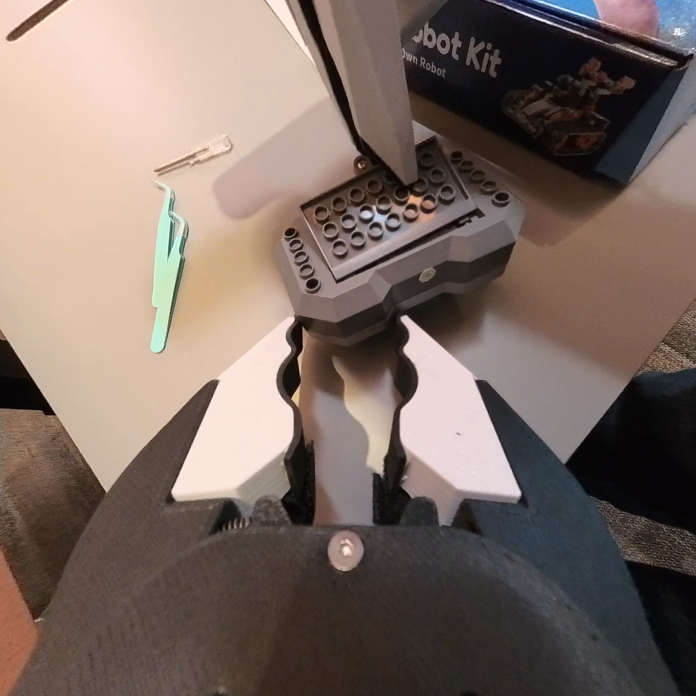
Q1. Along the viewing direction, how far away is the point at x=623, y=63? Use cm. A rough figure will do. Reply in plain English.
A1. The range from the camera to the point at x=623, y=63 is 13 cm.

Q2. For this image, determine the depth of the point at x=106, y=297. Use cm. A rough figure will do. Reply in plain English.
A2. The point at x=106, y=297 appears at a camera distance of 20 cm.

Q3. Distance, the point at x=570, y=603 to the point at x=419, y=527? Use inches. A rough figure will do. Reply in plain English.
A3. The estimated distance from the point at x=419, y=527 to the point at x=570, y=603 is 1 in.

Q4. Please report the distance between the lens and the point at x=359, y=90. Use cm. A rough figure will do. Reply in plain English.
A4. The distance between the lens and the point at x=359, y=90 is 9 cm.

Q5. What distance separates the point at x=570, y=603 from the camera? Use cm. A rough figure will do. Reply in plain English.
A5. From where the picture was taken, the point at x=570, y=603 is about 5 cm away.

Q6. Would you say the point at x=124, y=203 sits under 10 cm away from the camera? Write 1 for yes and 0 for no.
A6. 0

